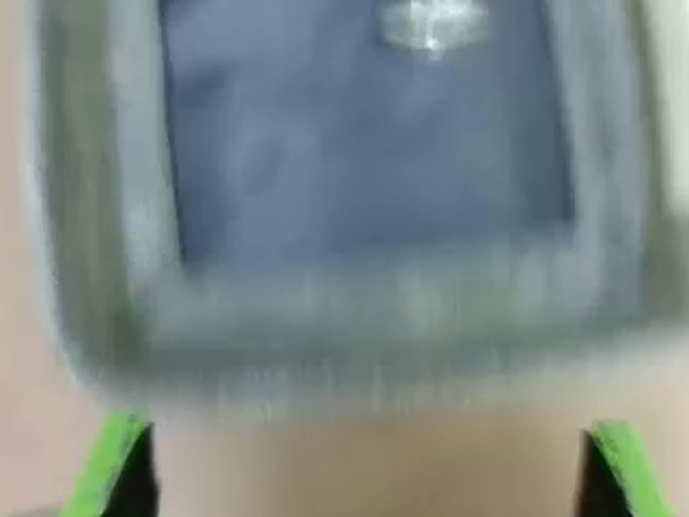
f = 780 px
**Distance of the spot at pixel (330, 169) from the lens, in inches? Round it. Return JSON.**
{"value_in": 12}

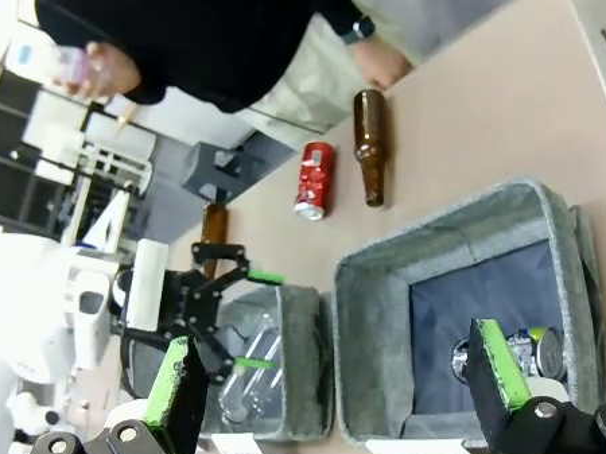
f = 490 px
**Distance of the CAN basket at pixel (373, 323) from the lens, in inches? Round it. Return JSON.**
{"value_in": 23}

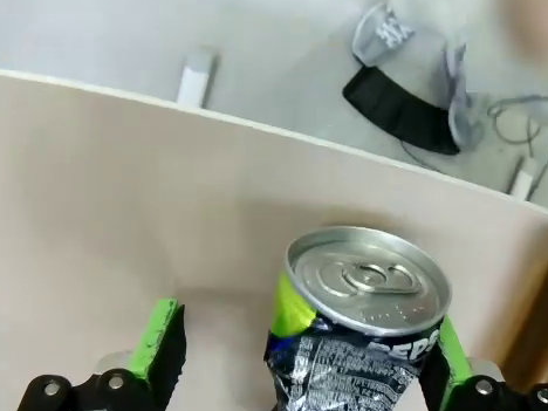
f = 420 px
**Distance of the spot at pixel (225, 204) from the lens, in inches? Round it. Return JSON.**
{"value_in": 6}

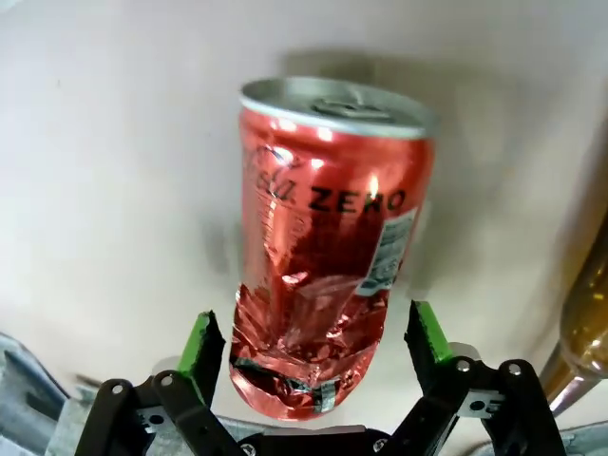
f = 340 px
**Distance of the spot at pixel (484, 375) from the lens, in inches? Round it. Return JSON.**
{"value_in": 4}

